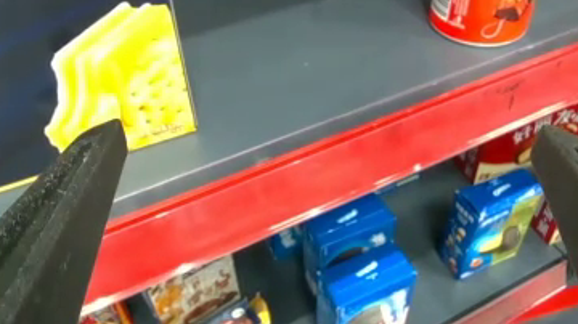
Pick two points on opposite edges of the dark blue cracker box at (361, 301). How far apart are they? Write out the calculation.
Physical size ~ 11.4 cm
Edge pixels: (318, 322), (414, 277)
Apparent size = sqrt((414 - 318)**2 + (322 - 277)**2) = 106 px
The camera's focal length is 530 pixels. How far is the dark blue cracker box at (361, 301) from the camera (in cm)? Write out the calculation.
Distance from the camera = focal length * physical size / apparent size = 530 * 11.4 / 106 = 57.0 cm
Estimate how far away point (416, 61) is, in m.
0.33
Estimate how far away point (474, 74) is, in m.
0.33
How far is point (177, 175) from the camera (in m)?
0.26
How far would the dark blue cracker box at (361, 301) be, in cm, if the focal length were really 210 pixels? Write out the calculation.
Distance from the camera = focal length * physical size / apparent size = 210 * 11.4 / 106 = 22.6 cm
